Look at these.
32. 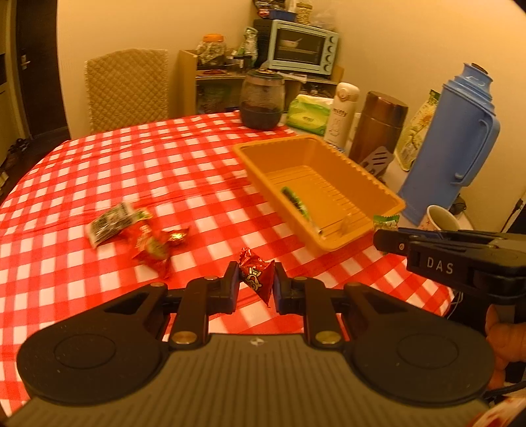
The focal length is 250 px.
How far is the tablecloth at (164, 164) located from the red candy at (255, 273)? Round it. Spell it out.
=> forty-three centimetres
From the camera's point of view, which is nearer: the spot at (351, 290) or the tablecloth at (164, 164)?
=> the spot at (351, 290)
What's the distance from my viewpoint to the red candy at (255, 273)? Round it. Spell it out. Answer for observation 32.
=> fourteen centimetres
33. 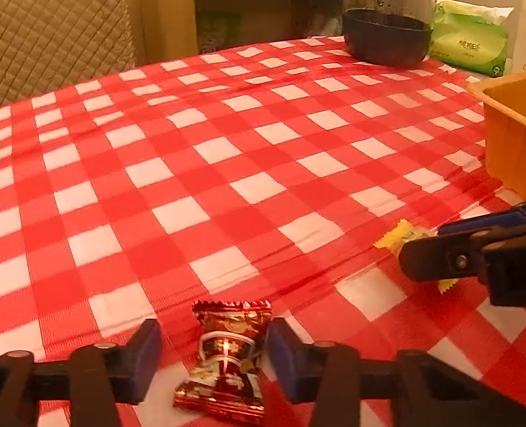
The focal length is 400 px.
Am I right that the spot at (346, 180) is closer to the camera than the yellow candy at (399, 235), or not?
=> no
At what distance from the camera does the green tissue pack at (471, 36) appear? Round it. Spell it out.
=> fifty-one centimetres
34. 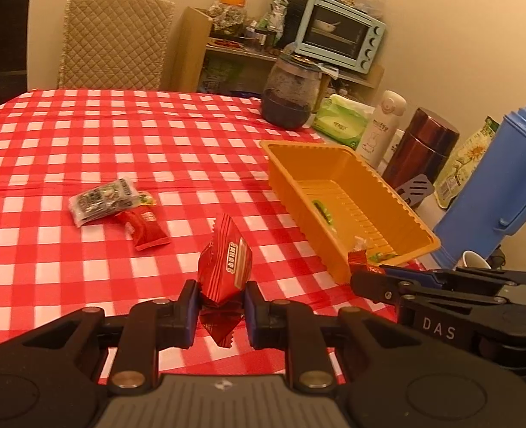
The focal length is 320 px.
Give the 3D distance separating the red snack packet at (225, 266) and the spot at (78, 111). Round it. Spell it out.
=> fifty-seven centimetres
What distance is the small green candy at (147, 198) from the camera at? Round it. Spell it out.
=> thirty-nine centimetres
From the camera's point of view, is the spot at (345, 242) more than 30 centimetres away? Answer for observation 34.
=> yes
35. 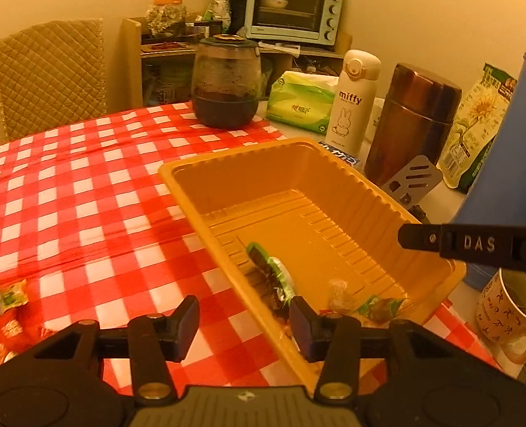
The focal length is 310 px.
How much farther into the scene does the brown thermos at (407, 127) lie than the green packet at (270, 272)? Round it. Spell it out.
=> thirteen centimetres
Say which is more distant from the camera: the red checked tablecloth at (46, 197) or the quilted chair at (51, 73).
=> the quilted chair
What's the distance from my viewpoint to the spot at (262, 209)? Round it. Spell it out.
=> thirty-eight centimetres
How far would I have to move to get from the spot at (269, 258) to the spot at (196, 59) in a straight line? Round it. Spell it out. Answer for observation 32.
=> ninety-six centimetres
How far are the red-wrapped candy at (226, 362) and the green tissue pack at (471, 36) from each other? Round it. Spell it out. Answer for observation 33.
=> sixty centimetres
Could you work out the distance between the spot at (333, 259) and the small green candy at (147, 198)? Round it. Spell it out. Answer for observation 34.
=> twenty-five centimetres
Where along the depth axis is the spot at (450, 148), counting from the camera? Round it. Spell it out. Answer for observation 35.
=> fifty-four centimetres
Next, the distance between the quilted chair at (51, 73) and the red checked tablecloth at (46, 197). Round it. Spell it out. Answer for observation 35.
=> eighty-one centimetres
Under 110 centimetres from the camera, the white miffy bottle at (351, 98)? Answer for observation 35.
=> yes
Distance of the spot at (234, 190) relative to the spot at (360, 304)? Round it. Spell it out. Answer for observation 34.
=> twenty-five centimetres
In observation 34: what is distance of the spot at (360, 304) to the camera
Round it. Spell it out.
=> forty centimetres
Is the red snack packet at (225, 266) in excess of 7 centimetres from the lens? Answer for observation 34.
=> yes
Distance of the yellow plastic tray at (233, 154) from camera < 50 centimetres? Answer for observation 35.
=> yes
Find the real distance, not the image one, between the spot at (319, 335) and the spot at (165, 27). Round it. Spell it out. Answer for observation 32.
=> one hundred fifty-one centimetres
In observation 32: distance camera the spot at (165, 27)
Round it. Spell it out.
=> one hundred three centimetres
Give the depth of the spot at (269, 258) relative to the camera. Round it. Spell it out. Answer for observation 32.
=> thirty-five centimetres
